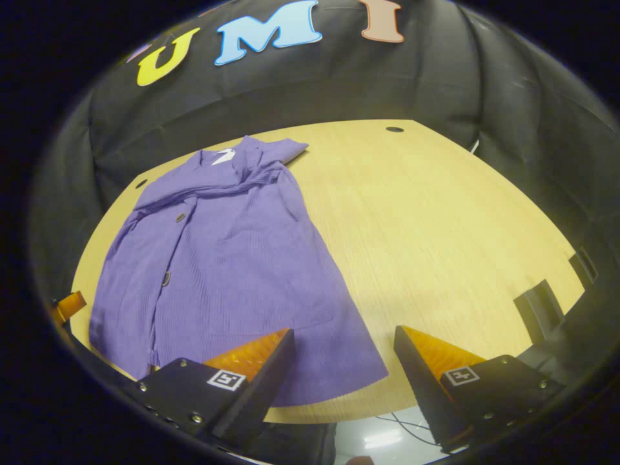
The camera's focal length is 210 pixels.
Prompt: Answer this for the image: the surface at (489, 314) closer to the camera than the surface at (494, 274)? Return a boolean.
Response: true

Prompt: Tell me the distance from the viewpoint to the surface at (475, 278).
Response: 158mm from the camera.

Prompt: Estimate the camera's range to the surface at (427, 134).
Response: It's 465mm away.

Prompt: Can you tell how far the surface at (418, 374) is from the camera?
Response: It's about 75mm away.

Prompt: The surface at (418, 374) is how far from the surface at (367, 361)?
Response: Straight line: 59mm.

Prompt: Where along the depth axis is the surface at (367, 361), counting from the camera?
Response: Somewhere near 126mm.

